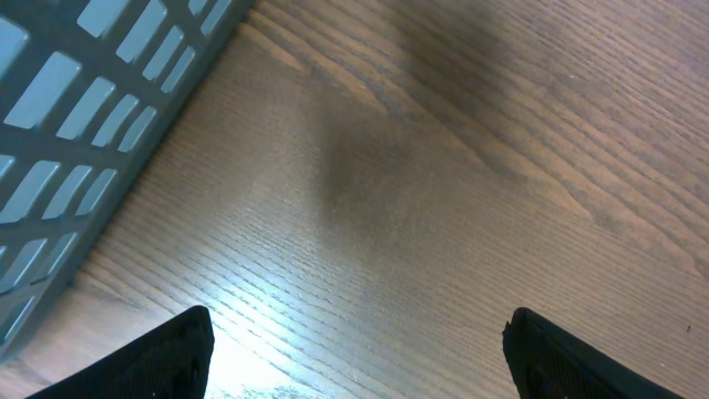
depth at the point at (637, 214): 24.9 centimeters
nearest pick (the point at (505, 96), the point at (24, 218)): the point at (24, 218)
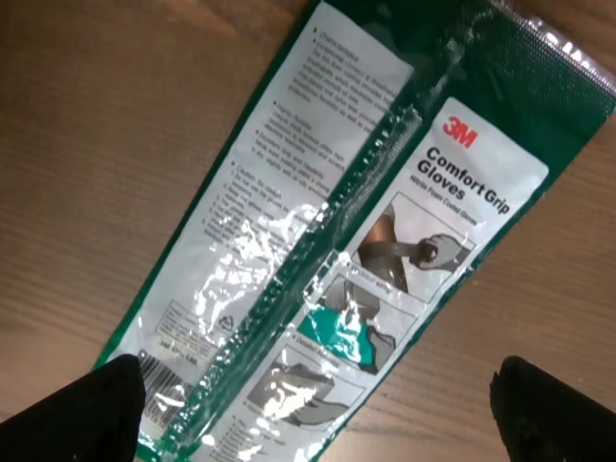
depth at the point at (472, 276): 21.4 centimeters
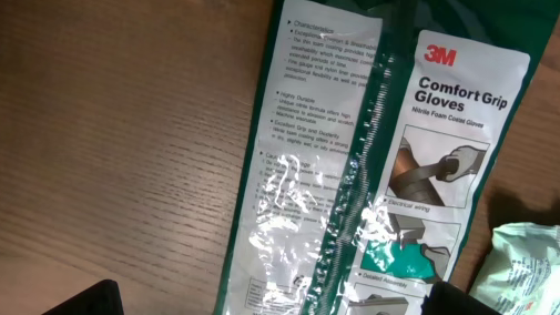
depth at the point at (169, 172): 21.3 centimeters
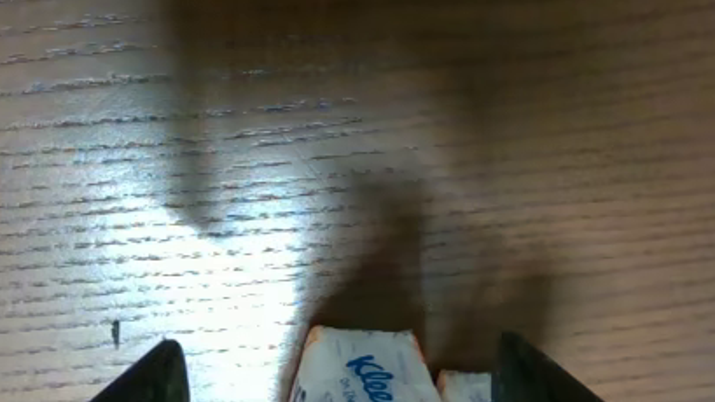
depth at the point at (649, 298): 13.7 centimeters
